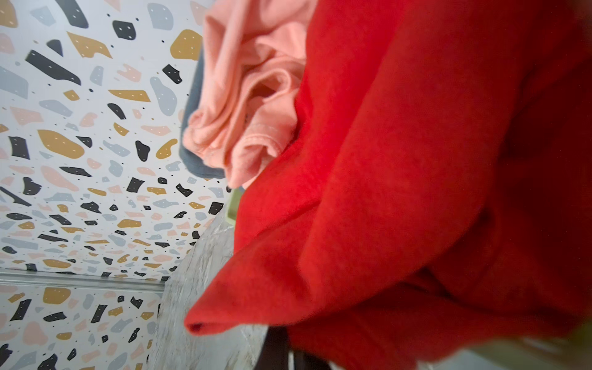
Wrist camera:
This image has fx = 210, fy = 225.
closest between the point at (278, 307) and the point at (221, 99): the point at (278, 307)
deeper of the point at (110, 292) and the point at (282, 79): the point at (110, 292)
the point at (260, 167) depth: 4.8 inches
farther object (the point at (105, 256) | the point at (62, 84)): the point at (105, 256)
